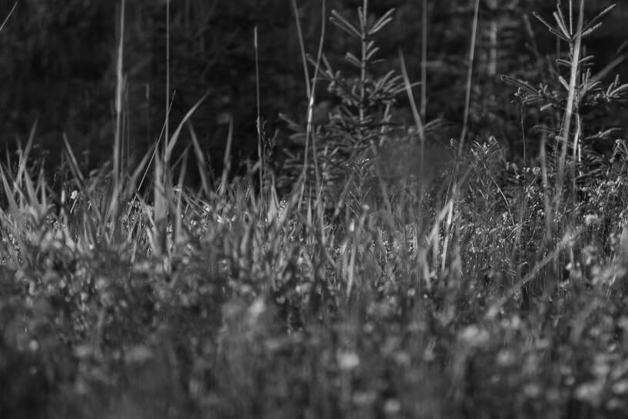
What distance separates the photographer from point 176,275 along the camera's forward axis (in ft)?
8.72

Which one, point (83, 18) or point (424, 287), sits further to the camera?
point (83, 18)

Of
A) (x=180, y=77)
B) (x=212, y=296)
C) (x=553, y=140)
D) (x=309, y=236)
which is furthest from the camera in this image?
(x=180, y=77)

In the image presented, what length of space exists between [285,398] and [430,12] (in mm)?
16357

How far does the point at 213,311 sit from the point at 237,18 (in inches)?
313

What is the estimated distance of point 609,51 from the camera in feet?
62.0

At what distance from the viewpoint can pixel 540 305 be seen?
2684mm

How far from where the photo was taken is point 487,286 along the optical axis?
311 centimetres

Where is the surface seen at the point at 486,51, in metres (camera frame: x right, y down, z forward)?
(1.83, -1.67, 10.52)

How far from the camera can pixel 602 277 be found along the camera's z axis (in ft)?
8.21

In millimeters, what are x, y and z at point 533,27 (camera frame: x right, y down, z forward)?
(3377, -2809, 15198)

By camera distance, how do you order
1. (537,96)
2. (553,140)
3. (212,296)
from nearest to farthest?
(212,296), (537,96), (553,140)

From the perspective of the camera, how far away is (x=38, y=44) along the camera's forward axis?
15440mm

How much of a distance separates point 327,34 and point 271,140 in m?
10.3

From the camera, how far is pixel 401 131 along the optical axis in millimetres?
7031

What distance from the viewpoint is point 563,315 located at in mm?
2687

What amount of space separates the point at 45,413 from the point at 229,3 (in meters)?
8.76

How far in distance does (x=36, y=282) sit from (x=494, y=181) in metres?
1.83

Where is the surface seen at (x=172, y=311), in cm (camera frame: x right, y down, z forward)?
(-34, 24, 249)

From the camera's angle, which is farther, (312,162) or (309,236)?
(312,162)

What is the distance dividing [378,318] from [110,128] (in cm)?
836

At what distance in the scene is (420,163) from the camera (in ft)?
13.5

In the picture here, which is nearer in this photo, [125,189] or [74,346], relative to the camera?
[74,346]
